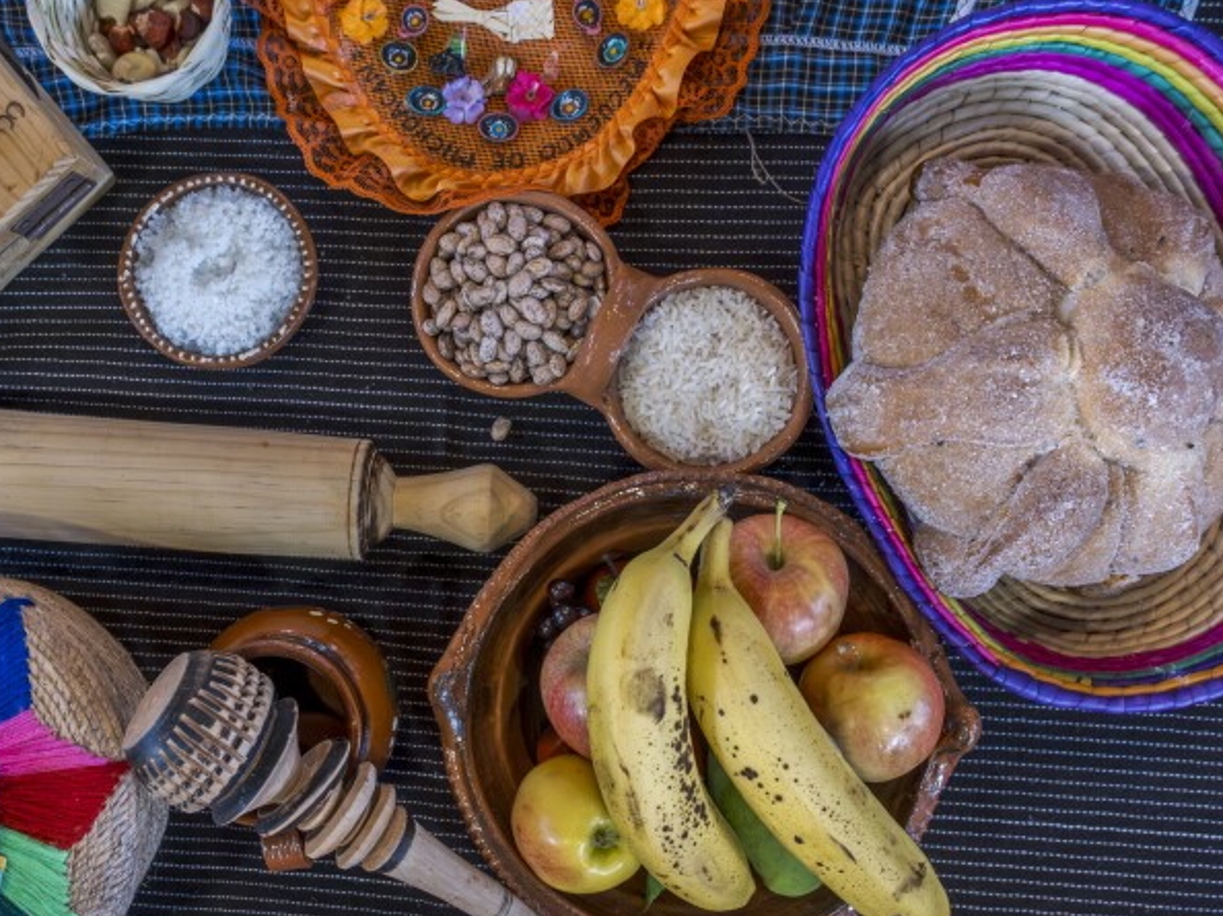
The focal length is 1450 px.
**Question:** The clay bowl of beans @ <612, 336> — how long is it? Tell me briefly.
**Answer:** around 21.3cm

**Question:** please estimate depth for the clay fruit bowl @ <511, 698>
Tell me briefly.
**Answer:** The clay fruit bowl @ <511, 698> sits about 73.6cm away.

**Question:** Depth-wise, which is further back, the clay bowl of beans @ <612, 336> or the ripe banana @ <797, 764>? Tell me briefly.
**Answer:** Probably the clay bowl of beans.

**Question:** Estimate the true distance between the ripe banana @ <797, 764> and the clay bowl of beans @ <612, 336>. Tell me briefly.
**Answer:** Just about 23.1cm.

